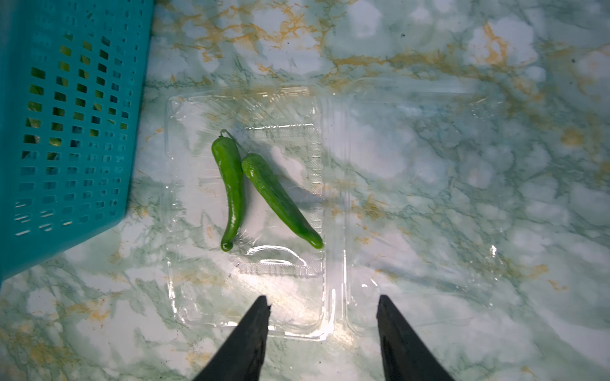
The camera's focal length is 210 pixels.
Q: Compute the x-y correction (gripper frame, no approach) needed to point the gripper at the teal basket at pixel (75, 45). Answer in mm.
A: left: 188 mm, up: 105 mm
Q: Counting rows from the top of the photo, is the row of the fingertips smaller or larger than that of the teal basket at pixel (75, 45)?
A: larger
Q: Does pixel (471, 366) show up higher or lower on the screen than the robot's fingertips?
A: lower
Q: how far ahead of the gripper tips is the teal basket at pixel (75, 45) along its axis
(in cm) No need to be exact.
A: 13 cm
